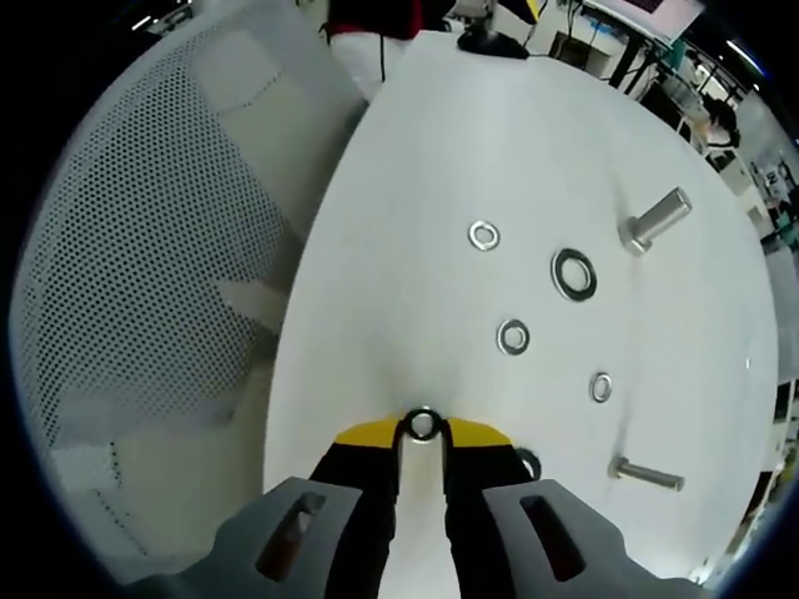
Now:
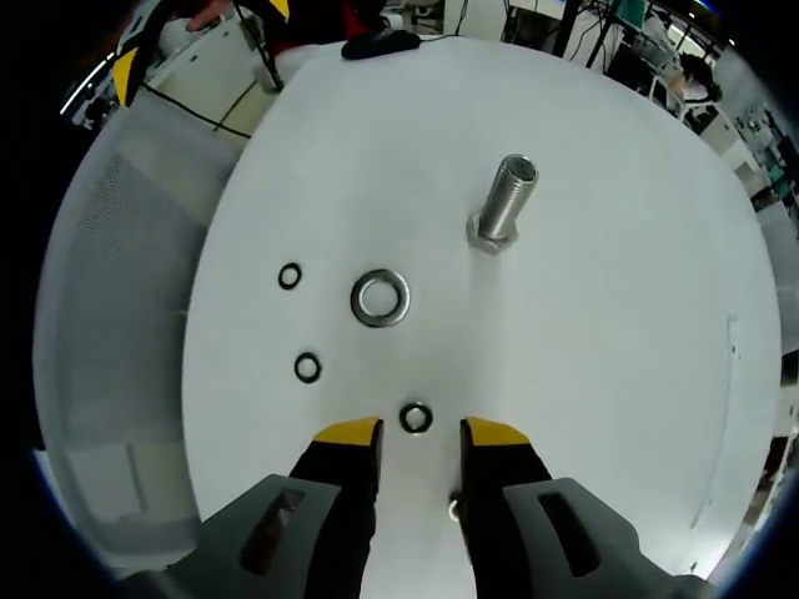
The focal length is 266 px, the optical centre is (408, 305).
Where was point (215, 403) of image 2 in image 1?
[355, 388]
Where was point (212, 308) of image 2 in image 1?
[360, 256]
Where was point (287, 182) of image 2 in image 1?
[454, 143]
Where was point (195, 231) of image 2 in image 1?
[317, 163]
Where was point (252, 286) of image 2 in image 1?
[432, 237]
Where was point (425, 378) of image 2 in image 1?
[609, 351]
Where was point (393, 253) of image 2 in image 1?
[578, 238]
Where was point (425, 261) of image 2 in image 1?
[600, 250]
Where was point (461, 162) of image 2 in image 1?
[602, 176]
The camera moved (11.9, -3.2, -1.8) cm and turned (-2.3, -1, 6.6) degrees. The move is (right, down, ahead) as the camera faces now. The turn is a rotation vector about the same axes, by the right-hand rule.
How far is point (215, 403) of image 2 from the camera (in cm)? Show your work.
Same point in image 1: (355, 388)
Lens distortion: too large to triangulate
Depth ≈ 14.4 cm
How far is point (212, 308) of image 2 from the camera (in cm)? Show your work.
Same point in image 1: (360, 256)
Lens distortion: too large to triangulate
Depth ≈ 16.0 cm
